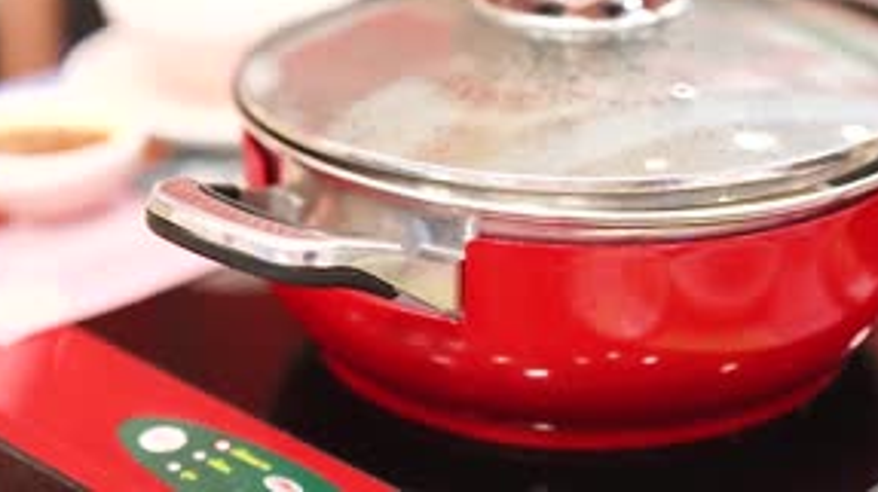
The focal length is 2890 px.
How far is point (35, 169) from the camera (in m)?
1.18
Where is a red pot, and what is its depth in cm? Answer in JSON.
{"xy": [579, 206], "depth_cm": 95.8}
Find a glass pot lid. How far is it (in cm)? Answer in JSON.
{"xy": [591, 87], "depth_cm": 102.7}
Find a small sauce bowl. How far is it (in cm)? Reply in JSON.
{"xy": [44, 154], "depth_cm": 120.2}
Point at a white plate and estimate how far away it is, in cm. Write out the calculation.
Pixel: (142, 93)
Endpoints: (68, 53), (237, 145)
Size in the image = sqrt((237 - 68)**2 + (145 - 53)**2) = 192 px
True size ~ 8.7 cm
Depth = focal length * true size / size in the image = 2890 * 8.7 / 192 = 131.0 cm
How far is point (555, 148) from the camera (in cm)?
98.3
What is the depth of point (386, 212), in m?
0.98
